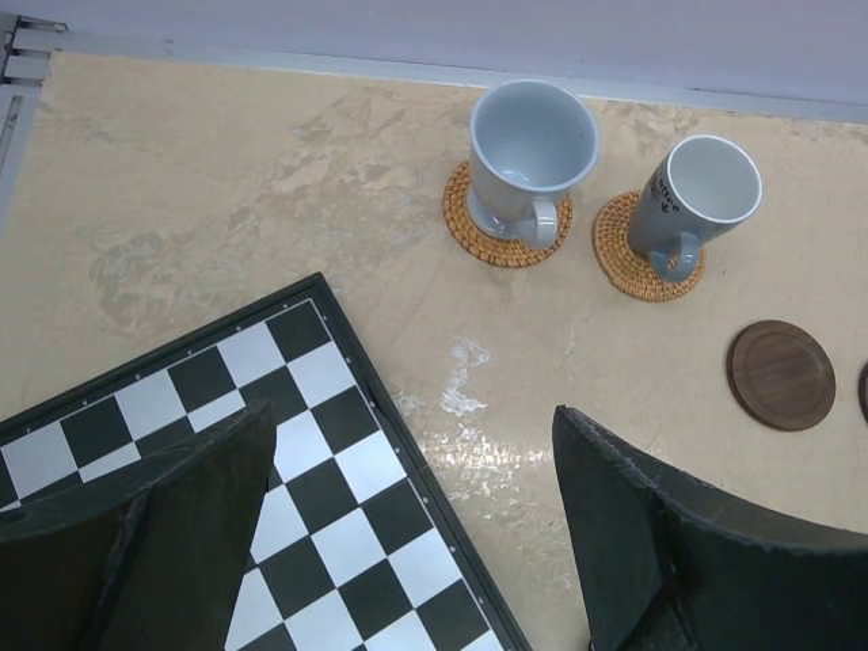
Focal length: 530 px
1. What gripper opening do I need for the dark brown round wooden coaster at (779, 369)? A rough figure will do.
I'd put it at 3 inches.
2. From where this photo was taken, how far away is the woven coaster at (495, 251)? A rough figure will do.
Its depth is about 17 inches.
